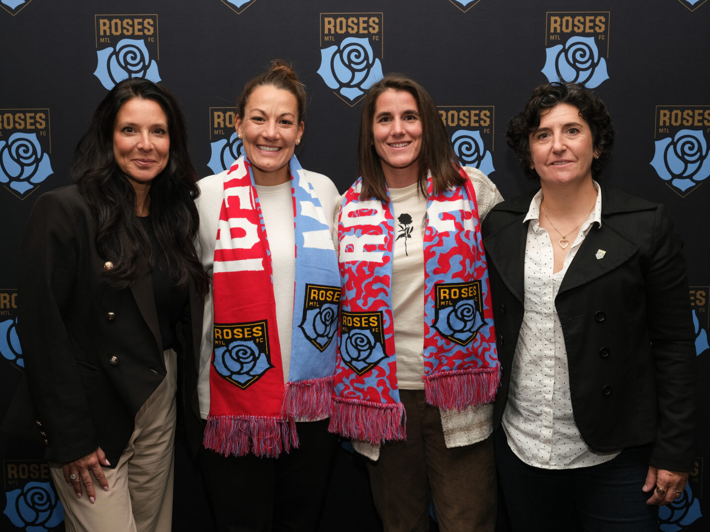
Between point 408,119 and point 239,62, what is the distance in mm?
906

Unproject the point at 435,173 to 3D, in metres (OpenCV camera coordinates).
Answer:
(0.28, -0.33, 1.95)

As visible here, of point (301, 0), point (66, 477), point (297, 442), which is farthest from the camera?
point (301, 0)

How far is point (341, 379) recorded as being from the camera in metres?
1.96

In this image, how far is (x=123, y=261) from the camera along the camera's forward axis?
5.26ft

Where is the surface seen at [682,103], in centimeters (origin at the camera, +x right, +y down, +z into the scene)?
(143, -71, 245)

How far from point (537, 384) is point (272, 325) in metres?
0.87

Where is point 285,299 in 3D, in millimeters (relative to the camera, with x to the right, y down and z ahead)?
(-240, 116, 1884)

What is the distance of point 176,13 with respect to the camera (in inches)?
93.2

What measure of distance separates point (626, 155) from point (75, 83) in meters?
2.46

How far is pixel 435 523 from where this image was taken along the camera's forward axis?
8.32 ft

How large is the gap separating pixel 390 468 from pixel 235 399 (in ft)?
1.94

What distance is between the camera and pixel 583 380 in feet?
5.37

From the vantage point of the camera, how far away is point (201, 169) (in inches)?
97.4

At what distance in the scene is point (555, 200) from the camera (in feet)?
5.77

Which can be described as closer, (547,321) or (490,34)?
(547,321)

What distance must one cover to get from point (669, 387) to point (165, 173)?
1737 mm

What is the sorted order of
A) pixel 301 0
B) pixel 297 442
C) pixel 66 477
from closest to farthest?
pixel 66 477 → pixel 297 442 → pixel 301 0

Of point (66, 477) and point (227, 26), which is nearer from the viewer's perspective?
point (66, 477)

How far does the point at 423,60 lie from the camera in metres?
2.41

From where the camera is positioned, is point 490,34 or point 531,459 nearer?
point 531,459

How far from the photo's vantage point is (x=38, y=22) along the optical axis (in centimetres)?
236

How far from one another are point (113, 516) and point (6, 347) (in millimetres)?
1272
